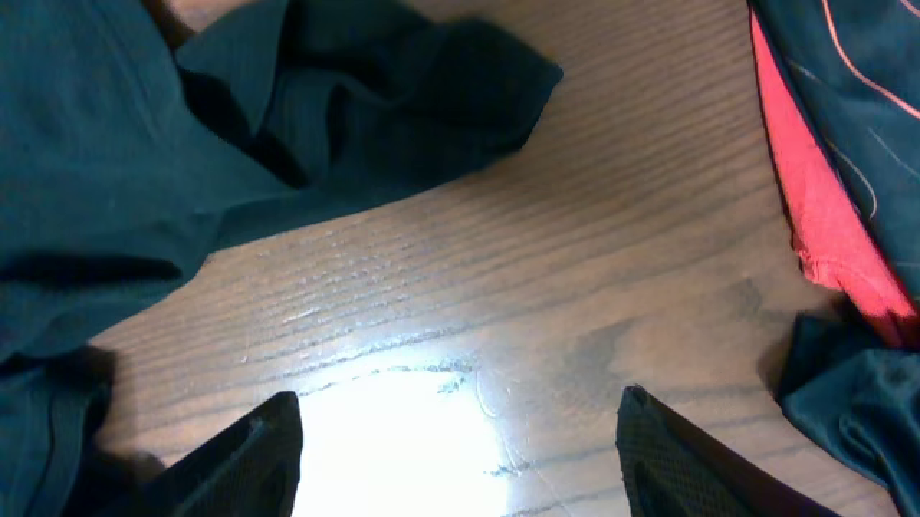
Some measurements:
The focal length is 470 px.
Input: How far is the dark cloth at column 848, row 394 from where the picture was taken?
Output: Approx. 194 mm
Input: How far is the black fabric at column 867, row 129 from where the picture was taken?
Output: Approx. 179 mm
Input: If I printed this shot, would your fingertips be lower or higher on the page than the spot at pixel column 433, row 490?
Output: Higher
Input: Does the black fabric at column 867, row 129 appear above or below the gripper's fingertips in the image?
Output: Above
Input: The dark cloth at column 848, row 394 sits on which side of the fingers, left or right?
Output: Right
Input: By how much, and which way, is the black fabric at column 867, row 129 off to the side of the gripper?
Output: Right: 159 mm
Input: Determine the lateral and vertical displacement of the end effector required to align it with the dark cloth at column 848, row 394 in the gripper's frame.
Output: Right: 164 mm, down: 62 mm
